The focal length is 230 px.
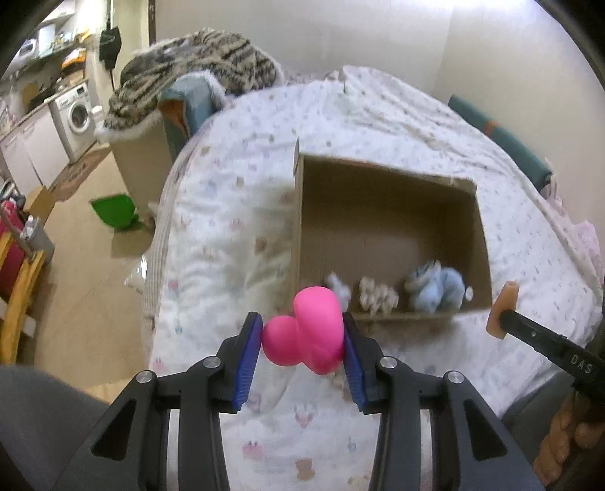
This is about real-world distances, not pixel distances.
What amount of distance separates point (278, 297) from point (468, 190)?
331mm

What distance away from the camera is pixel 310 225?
0.347 metres

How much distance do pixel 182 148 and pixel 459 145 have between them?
1.061m

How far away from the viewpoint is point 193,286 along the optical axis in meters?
0.296

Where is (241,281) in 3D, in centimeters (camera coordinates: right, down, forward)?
(-8.3, 3.5, 32.5)

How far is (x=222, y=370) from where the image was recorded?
0.074m

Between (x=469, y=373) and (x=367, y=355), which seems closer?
(x=367, y=355)

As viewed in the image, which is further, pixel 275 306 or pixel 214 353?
pixel 275 306

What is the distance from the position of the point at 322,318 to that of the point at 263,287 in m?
0.229

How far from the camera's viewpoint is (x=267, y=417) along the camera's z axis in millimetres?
216

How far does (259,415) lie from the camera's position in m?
0.218

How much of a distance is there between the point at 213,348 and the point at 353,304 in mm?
192

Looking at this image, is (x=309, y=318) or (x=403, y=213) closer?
(x=309, y=318)

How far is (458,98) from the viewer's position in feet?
3.330

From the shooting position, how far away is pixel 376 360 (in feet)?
0.260

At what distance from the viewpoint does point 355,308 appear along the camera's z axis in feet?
1.006

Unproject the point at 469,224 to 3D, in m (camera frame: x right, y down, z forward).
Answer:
(0.271, -0.051, 0.299)
